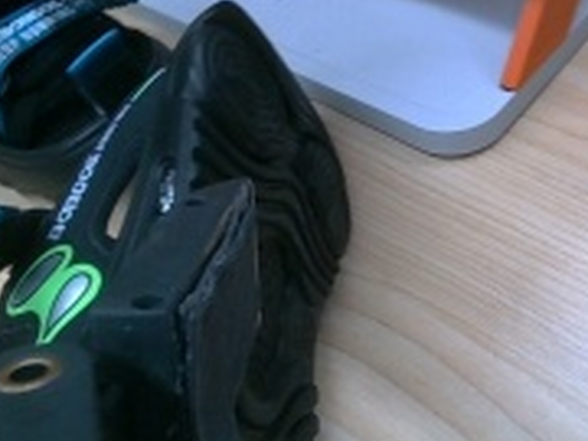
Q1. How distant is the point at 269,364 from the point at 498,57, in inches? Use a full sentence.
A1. In the real scene, the point at 498,57 and the point at 269,364 are separated by 6.0 in, point to point.

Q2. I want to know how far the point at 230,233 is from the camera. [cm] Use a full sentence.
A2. Along the camera's viewing axis, the point at 230,233 is 9.0 cm out.

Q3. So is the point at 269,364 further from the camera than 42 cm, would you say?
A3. no

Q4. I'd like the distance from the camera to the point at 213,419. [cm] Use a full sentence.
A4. The distance between the lens and the point at 213,419 is 7.9 cm.

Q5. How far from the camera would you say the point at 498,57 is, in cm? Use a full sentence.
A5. Seen from the camera, the point at 498,57 lies at a depth of 26.3 cm.

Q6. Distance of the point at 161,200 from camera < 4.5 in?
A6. no

